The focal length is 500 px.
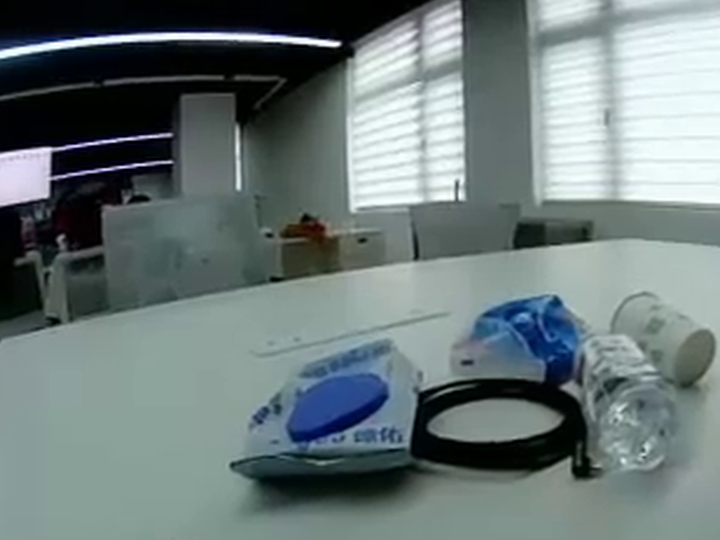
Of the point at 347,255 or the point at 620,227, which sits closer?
the point at 620,227

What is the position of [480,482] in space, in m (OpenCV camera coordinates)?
(0.066, 0.123, 0.260)

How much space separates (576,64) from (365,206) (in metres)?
2.61

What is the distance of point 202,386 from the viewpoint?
483 millimetres

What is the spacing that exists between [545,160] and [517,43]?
0.86 meters

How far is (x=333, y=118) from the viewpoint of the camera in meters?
5.26

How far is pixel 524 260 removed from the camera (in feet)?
4.12

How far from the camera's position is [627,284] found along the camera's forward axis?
833mm

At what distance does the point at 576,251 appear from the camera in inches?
56.08

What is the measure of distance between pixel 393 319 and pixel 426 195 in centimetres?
341.1

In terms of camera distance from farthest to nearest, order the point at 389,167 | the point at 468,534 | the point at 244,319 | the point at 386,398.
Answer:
the point at 389,167 → the point at 244,319 → the point at 386,398 → the point at 468,534

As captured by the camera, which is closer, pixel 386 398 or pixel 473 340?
pixel 386 398

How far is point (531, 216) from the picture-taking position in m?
2.97

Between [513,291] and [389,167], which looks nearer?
[513,291]

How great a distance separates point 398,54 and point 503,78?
1459 mm

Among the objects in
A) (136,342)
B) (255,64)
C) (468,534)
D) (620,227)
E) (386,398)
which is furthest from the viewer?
(255,64)

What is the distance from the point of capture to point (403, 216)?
429.3 cm

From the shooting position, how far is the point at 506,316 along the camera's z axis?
0.42 m

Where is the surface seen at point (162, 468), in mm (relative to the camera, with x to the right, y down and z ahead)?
(-148, 132, 313)

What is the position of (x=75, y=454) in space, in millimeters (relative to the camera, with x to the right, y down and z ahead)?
(-245, 136, 339)

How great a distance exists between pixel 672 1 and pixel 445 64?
1936 mm

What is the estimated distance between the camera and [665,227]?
221.9cm

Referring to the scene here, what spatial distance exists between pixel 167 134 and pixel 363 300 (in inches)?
246.06
